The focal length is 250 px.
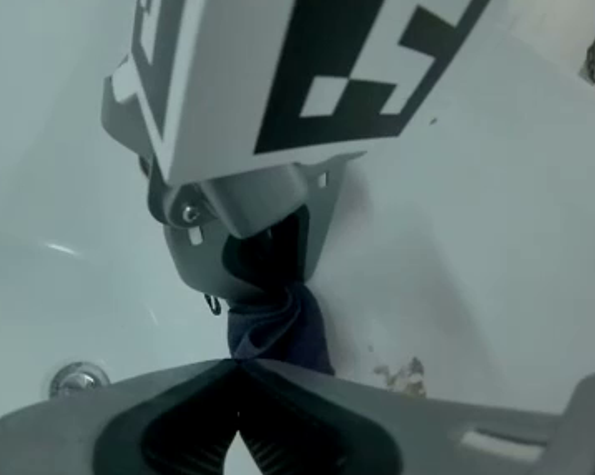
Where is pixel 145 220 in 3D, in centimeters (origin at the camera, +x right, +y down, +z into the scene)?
(-16.6, -2.0, 24.2)

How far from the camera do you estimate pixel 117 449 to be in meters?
0.029

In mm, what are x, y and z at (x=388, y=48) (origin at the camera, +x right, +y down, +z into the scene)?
(24, -46, 54)

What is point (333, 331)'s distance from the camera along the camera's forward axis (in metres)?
0.169

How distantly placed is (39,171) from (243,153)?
1.001 feet

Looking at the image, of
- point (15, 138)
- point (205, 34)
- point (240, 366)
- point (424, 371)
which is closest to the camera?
point (205, 34)

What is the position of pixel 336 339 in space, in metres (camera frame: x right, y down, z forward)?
(0.028, 0.068, 0.165)

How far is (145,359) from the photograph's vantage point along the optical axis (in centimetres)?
23.6

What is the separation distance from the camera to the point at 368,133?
81 mm

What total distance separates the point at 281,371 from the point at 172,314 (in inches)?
9.02

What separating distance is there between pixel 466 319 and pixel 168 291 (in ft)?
0.892

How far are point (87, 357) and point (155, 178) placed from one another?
26.5 cm

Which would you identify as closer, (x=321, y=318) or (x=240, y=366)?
(x=240, y=366)

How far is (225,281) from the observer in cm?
13.3

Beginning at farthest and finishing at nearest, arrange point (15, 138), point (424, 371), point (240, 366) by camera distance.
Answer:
point (15, 138) > point (424, 371) > point (240, 366)

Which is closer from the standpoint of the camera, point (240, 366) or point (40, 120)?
point (240, 366)

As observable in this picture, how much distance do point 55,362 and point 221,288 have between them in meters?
0.248

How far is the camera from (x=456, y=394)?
0.108 m

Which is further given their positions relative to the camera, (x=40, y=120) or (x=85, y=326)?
(x=85, y=326)

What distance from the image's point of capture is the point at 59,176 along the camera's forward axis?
197mm

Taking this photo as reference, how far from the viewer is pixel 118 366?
0.711 ft

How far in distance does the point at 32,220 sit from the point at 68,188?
2.80 inches

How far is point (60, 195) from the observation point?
0.205 meters
